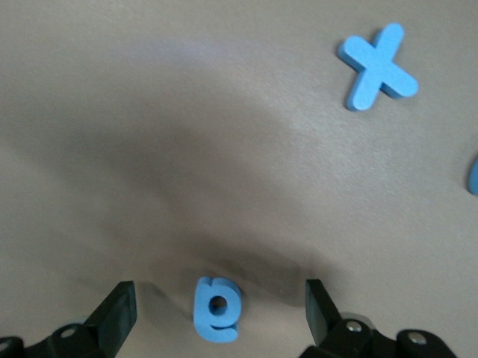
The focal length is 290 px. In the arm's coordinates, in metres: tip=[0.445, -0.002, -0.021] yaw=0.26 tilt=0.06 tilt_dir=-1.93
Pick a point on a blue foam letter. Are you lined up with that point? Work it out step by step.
Blue foam letter: pixel (218, 308)
Where the gripper would land: (221, 285)
Gap right in the picture ≈ 0.000 m
Gap up in the picture ≈ -0.004 m
Picture right, in the arm's axes = (cos(yaw), sin(yaw)) = (cos(0.26), sin(0.26)) = (0.966, 0.257)
Picture up, in the arm's axes = (-sin(yaw), cos(yaw)) = (-0.257, 0.966)
Move = gap right * picture right + gap up * picture up = 0.000 * (0.966, 0.257) + (-0.004) * (-0.257, 0.966) = (0.001, -0.004) m
New position = tip + move = (0.445, -0.002) + (0.001, -0.004) = (0.446, -0.006) m
Length of the move = sqrt(0.001^2 + (-0.004)^2) = 0.004 m
Lined up (within 0.02 m)? 0.004 < 0.02, so yes
